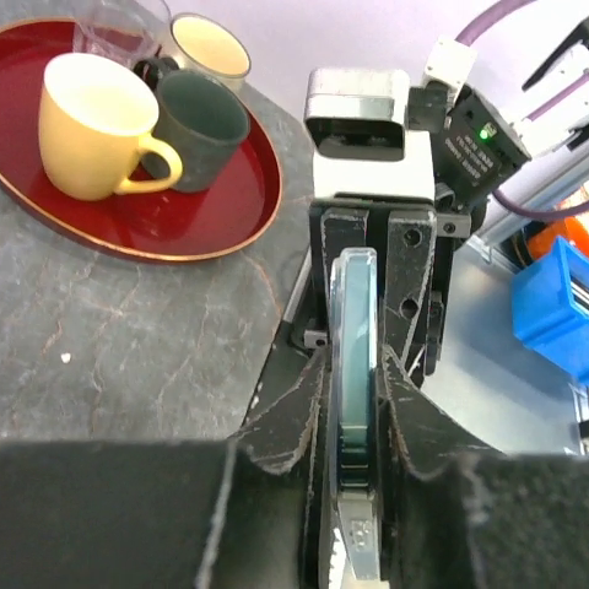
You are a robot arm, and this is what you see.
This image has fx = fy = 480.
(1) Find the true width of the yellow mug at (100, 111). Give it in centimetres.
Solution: 9
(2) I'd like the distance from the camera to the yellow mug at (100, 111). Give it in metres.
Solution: 0.37
